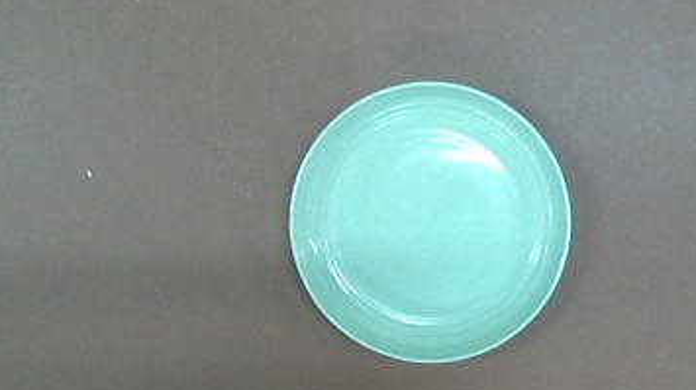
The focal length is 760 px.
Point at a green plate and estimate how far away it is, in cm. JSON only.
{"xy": [430, 222], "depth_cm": 55.0}
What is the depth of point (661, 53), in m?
0.529
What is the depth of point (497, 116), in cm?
52.5
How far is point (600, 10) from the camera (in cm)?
52.5
